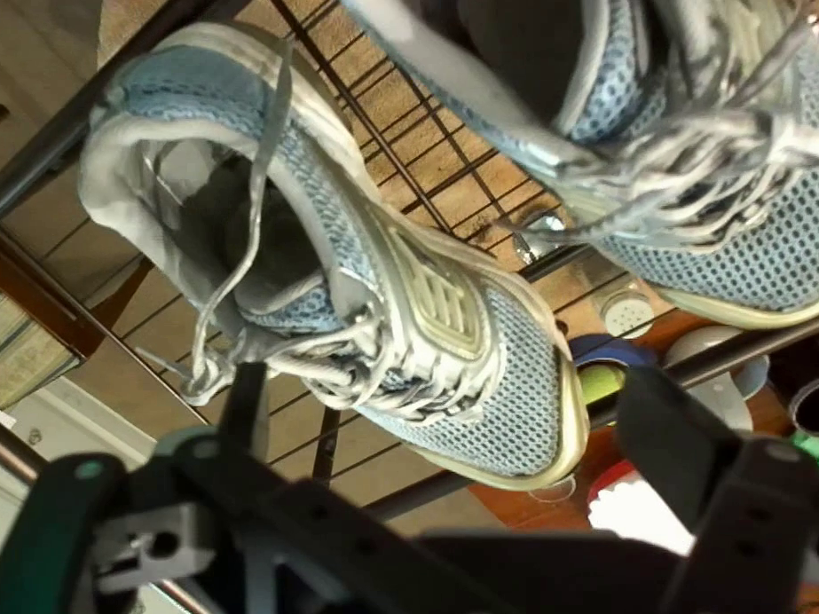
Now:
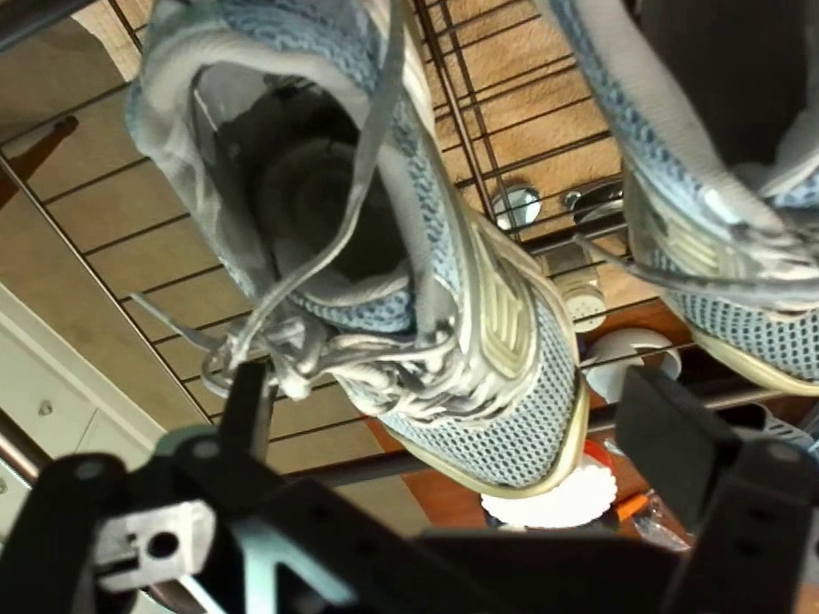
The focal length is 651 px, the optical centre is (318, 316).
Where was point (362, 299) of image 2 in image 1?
[286, 301]
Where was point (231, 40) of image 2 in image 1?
[133, 123]
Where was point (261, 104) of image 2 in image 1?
[215, 176]
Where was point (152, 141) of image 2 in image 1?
[103, 210]
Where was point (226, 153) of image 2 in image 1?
[192, 221]
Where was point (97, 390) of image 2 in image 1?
hidden
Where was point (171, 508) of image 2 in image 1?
moved
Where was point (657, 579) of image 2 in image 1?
on the gripper
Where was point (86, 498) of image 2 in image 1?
on the gripper
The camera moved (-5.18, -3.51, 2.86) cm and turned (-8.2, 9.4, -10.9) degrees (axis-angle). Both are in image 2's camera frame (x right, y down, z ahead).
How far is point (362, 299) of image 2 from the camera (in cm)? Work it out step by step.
Same point in image 1: (286, 301)
Lens distortion: small
Corrected for the turn = (286, 301) rotated by (8.2, -9.4, 10.9) degrees = (189, 189)
Disparity in x = 189 − 362 = -173 px
Pixels from centre = 189 − 318 = -129 px
Depth = (focal length × move right − pixels from centre × move ahead) / disparity = (651 × (-5.18) − (-129) × 2.86) / (-173) = (-3372.18 − (-368.94)) / (-173) = -3003.24 / (-173) = 17.4 cm
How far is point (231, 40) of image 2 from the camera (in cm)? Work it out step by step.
Same point in image 1: (133, 123)
Lens distortion: small
Corrected for the turn = (133, 123) rotated by (8.2, -9.4, 10.9) degrees = (51, -46)
Disparity in x = 51 − 231 = -180 px
Pixels from centre = 51 − 318 = -267 px
Depth = (focal length × move right − pixels from centre × move ahead) / disparity = (651 × (-5.18) − (-267) × 2.86) / (-180) = (-3372.18 − (-763.62)) / (-180) = -2608.56 / (-180) = 14.5 cm
